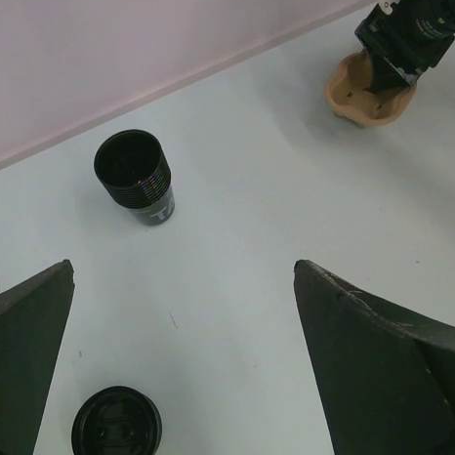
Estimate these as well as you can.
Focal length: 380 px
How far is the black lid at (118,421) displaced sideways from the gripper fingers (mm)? Left 73 mm
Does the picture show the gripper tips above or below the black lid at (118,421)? Above
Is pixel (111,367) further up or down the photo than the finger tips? Down
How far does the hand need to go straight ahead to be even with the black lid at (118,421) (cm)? 1.8 cm
